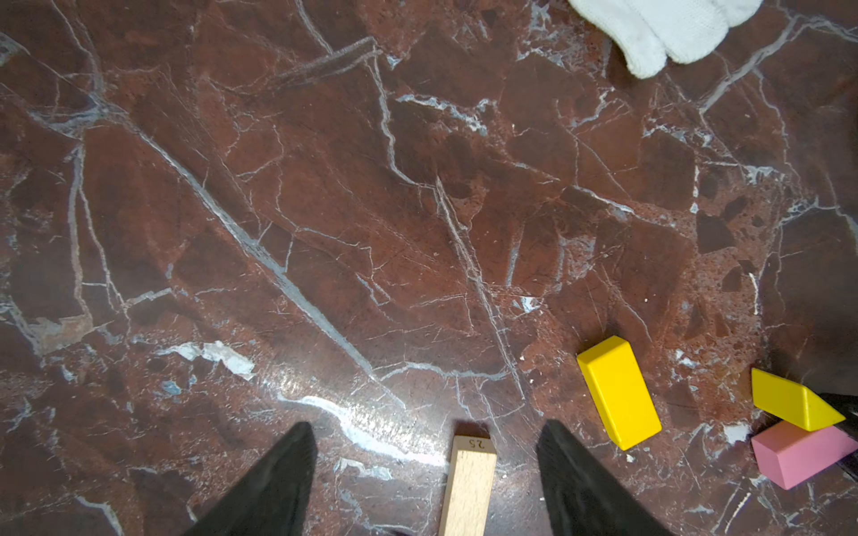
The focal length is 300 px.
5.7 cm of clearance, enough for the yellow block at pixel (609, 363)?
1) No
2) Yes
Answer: 2) Yes
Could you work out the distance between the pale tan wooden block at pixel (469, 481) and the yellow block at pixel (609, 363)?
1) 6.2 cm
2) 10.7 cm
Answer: 2) 10.7 cm
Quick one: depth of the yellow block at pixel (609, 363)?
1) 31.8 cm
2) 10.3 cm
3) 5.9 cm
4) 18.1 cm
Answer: 4) 18.1 cm
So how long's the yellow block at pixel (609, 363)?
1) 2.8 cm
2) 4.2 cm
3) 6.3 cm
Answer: 3) 6.3 cm
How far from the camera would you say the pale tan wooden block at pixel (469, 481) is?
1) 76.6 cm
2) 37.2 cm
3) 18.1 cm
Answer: 3) 18.1 cm
